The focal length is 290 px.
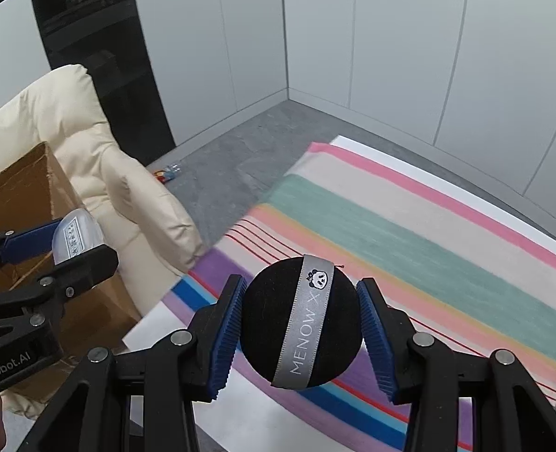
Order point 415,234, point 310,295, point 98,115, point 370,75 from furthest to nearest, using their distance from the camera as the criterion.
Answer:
1. point 370,75
2. point 98,115
3. point 415,234
4. point 310,295

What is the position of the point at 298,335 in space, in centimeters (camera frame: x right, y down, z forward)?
(0.7, 4.1, 10.2)

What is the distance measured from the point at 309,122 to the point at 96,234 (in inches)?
55.69

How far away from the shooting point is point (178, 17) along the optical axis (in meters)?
0.874

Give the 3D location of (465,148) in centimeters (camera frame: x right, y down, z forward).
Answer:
(78.0, -31.7, 98.8)

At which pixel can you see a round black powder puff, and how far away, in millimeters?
[302,322], 104 millimeters

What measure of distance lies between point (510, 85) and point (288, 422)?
1.144 metres

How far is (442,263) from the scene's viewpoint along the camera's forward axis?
0.365 meters

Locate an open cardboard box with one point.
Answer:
(12, 214)

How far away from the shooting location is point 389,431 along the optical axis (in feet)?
0.789

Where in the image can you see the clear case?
(75, 237)

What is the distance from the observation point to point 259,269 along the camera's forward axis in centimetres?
39.0

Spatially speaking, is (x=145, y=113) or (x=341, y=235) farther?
(x=145, y=113)

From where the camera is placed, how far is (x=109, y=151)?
509 millimetres

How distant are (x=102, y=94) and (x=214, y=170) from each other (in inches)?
23.43

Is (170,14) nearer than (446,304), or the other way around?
(446,304)

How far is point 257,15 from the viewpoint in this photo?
111.0cm

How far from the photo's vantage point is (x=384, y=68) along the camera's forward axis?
104.1 centimetres

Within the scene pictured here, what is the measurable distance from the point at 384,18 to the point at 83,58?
1156 mm

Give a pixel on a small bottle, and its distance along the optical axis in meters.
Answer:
(169, 170), 1.208 meters

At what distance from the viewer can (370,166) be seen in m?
0.502
